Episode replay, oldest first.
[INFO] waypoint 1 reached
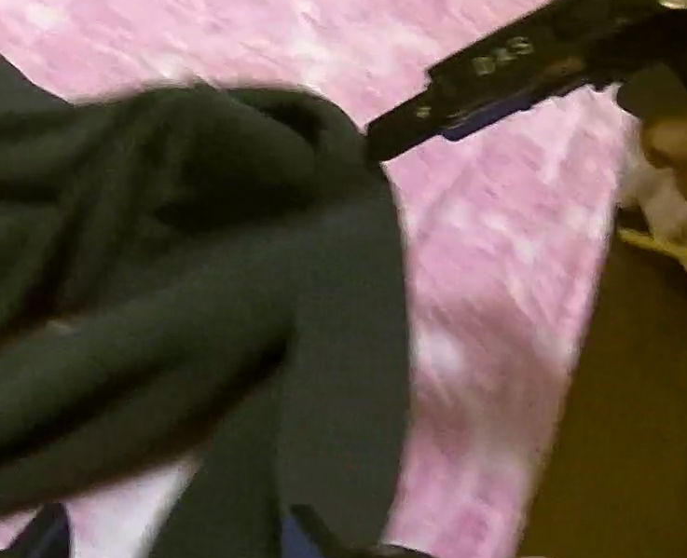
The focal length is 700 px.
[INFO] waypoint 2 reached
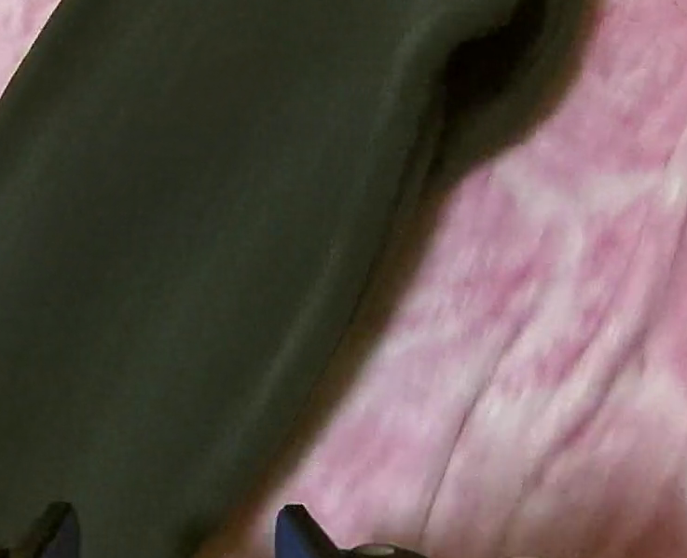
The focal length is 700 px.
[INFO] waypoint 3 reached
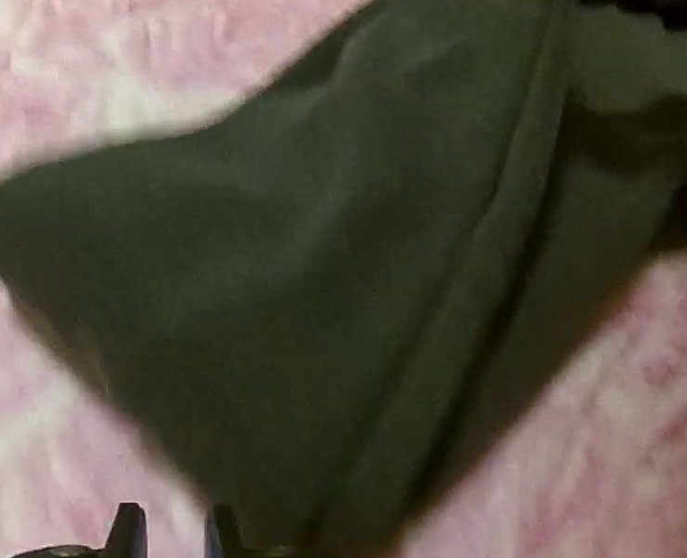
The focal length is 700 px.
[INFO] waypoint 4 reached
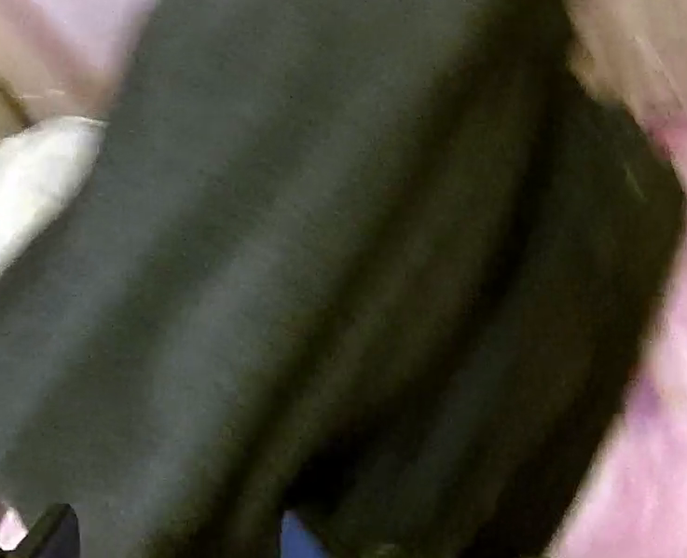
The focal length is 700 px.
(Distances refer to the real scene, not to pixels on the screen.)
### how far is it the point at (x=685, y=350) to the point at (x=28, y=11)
approximately 118.2 cm

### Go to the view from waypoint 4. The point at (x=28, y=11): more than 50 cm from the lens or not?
yes

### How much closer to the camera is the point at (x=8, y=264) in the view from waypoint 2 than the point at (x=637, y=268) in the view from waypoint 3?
6.2 cm

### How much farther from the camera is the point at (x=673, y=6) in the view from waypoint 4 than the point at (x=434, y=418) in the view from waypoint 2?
61.1 cm

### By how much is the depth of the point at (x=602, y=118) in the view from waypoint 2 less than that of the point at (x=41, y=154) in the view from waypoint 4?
29.8 cm

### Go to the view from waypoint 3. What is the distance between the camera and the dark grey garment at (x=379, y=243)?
approximately 26.7 cm

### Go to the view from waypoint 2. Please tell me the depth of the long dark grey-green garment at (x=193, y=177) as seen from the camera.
approximately 25.1 cm

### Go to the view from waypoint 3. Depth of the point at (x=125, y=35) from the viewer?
approximately 36.5 cm

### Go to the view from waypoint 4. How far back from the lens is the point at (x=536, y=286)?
approximately 27.4 cm

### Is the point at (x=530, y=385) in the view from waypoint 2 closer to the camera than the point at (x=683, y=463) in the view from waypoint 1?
yes

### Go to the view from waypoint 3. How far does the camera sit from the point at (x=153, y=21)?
approximately 37.6 cm

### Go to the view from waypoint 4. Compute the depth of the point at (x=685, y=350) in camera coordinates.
approximately 32.9 cm

